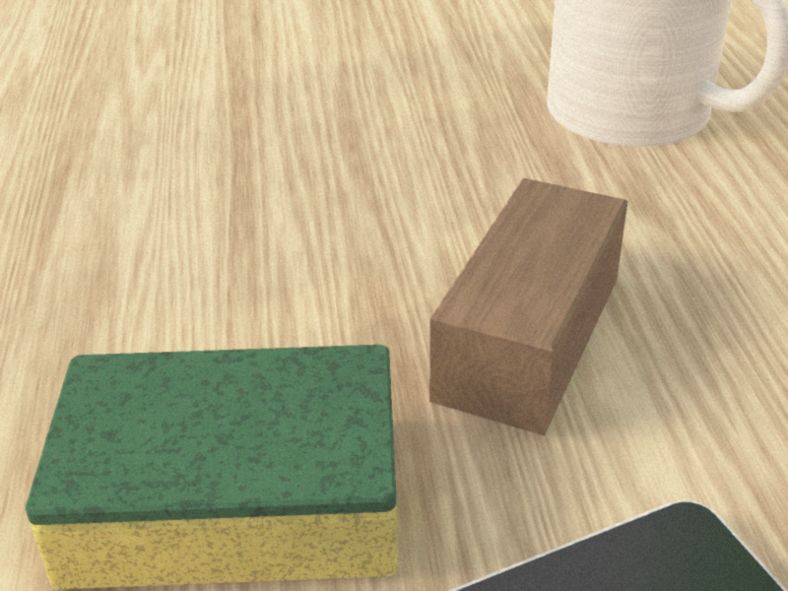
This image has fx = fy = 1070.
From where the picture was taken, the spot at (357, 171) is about 18.9 inches away.
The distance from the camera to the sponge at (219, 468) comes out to 11.5 inches.
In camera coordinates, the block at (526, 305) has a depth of 13.4 inches.
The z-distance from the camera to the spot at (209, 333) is 15.5 inches.
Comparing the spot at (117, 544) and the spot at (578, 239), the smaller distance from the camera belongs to the spot at (117, 544).
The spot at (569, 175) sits 18.7 inches from the camera.
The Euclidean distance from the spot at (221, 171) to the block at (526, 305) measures 7.6 inches.
